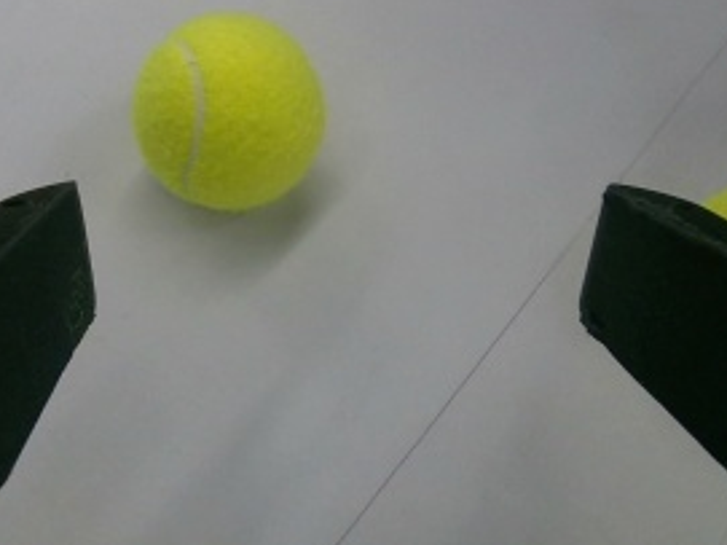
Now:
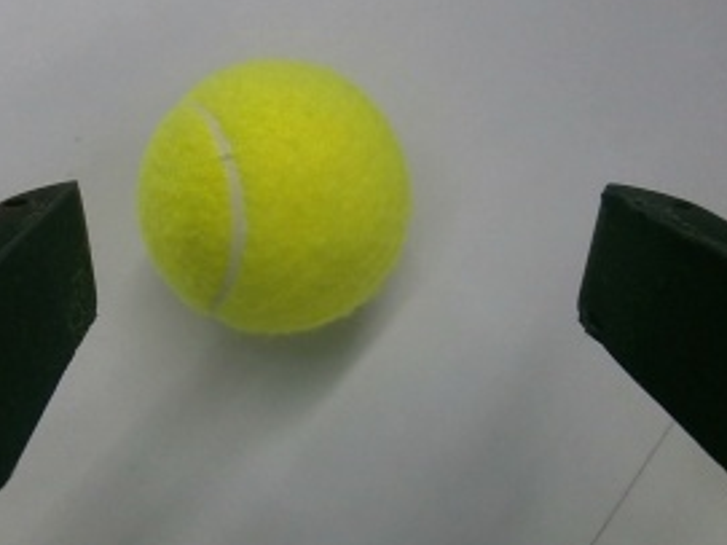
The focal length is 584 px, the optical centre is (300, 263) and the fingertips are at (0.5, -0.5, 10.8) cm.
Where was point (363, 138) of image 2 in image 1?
[297, 68]
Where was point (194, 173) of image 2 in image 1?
[171, 75]
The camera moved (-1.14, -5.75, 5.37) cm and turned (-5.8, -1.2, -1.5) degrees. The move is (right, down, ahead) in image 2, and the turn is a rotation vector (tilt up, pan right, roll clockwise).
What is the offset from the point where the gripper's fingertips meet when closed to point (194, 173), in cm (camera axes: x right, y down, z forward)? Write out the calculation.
In image 1: (171, 75)
Lens distortion: small
Corrected for the turn = (171, 75) rotated by (5.8, 1.2, 1.5) degrees = (185, 5)
Disparity in y = 5 - 173 = -168 px
Pixels from centre = 5 - 263 = -258 px
Depth = (focal length · move down - pixels from centre · move ahead) / disparity = (584 · (-5.75) - (-258) · 5.37) / (-168) = (-3358 - (-1385.46)) / (-168) = -1972.54 / (-168) = 11.7 cm
Right of the camera = (x - centre x) · depth / focal length = (194 - 300) · 11.7 / 584 = -2.1 cm
Down from the camera = (y - centre y) · depth / focal length = (173 - 263) · 11.7 / 584 = -1.8 cm
From the fingertips = (right, down, depth) - fingertips = (-2.1, -1.8, 11.7) - (0.5, -0.5, 10.8) = (-2.6, -1.3, 0.9) cm
Between the fingers? maybe
